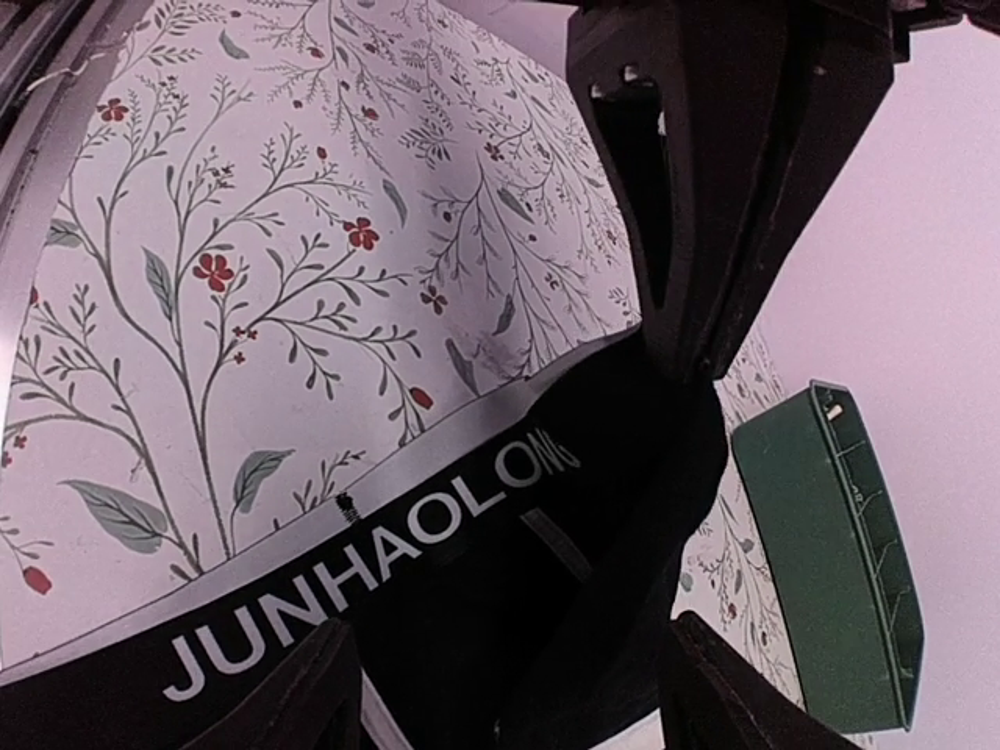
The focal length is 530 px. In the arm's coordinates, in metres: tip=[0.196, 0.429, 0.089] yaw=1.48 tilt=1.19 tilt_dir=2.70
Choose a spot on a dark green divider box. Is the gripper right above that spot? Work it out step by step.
Dark green divider box: at (807, 461)
Going straight down, the gripper lands at: (338, 657)
Offset right in the picture ~ 0.317 m
Offset up in the picture ~ 0.134 m
Picture right, in the arm's axes = (cos(yaw), sin(yaw)) = (cos(1.48), sin(1.48)) = (0.091, 0.996)
Picture up, in the arm's axes = (-sin(yaw), cos(yaw)) = (-0.996, 0.091)
Move = offset right * picture right + offset up * picture up = 0.317 * (0.091, 0.996) + 0.134 * (-0.996, 0.091) = (-0.105, 0.328) m
New position = tip + move = (0.196, 0.429) + (-0.105, 0.328) = (0.091, 0.757) m
Distance to move = sqrt((-0.105)**2 + 0.328**2) = 0.344 m
Lined up (within 0.02 m)? 0.344 >= 0.02, so no
